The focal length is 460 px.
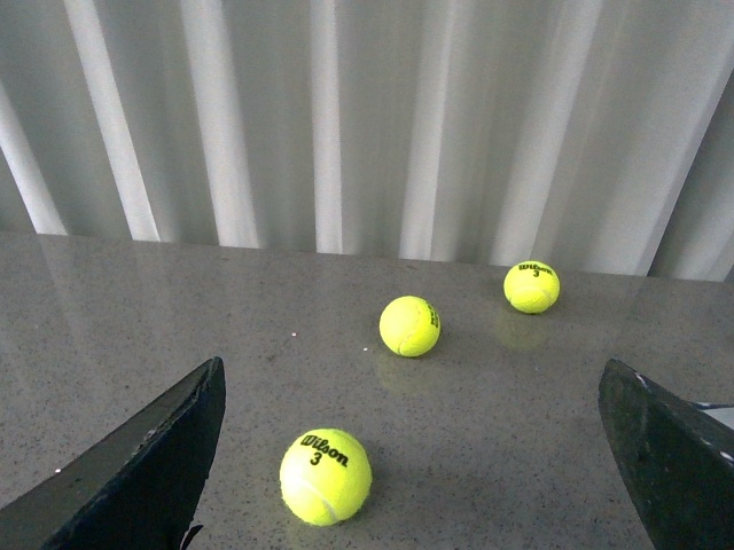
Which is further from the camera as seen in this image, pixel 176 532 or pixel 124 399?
pixel 124 399

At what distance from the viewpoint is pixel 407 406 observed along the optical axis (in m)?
0.46

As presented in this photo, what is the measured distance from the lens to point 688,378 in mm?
514

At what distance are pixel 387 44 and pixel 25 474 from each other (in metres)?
0.58

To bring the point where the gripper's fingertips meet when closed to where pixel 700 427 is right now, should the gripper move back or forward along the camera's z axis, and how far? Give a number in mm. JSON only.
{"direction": "back", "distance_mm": 25}

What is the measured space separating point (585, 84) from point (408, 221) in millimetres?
291

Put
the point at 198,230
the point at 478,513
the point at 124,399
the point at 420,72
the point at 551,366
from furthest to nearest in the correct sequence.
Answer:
the point at 198,230
the point at 420,72
the point at 551,366
the point at 124,399
the point at 478,513

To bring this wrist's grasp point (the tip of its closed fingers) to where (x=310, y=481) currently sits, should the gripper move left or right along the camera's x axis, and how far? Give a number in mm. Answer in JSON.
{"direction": "left", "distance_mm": 48}

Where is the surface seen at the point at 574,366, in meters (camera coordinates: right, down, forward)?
(0.238, 0.097, 0.523)

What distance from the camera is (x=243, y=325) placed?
555 millimetres

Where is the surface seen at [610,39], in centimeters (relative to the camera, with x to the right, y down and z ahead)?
(29.5, -29.3, 54.8)

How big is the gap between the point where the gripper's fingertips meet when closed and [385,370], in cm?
40.5

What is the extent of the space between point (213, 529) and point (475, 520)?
7.89 inches

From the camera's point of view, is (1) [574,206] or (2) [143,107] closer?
(2) [143,107]

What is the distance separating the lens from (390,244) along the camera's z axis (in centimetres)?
72.8

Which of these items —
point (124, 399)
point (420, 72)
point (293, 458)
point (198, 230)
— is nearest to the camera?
point (293, 458)

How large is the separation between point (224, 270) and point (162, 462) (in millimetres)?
619

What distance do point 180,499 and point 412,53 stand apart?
0.59 meters

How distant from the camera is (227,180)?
0.67m

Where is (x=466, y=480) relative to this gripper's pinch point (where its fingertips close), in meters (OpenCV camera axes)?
(0.076, 0.148, 0.285)

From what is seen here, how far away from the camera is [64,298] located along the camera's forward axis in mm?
587

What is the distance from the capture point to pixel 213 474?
37.9 centimetres

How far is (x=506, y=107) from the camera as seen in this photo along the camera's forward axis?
60.6cm

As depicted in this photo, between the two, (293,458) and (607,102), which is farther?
(607,102)

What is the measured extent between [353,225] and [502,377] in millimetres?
324

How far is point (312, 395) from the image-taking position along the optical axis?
18.18 inches

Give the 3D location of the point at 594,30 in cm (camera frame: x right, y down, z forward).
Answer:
(26.8, -29.6, 53.3)
